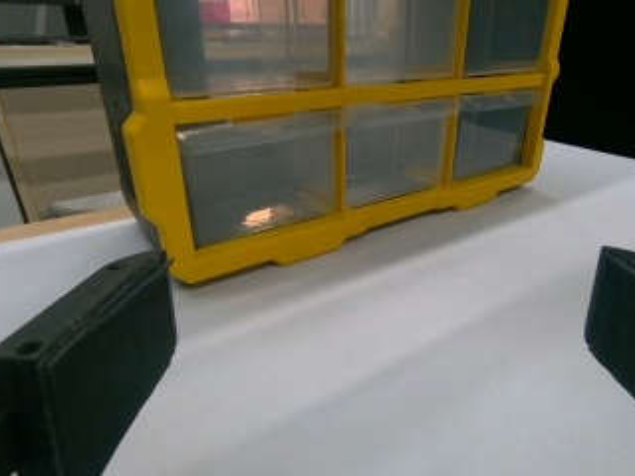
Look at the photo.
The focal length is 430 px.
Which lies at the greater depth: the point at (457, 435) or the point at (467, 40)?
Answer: The point at (467, 40) is further.
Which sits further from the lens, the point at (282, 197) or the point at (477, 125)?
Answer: Probably the point at (477, 125).
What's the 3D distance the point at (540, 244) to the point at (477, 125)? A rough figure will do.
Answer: About 13 centimetres apart.
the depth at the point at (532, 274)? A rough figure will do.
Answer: Close to 30 centimetres.
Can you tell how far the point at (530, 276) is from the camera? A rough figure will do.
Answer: The point at (530, 276) sits about 29 centimetres away.
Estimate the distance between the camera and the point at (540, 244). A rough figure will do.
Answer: 34 centimetres from the camera.
